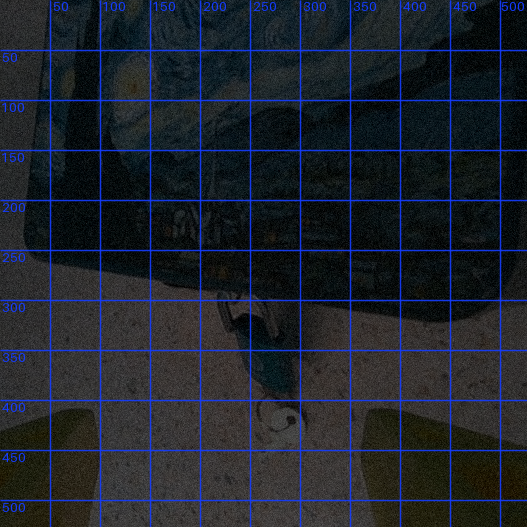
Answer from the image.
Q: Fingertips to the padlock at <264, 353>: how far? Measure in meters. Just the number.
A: 0.085
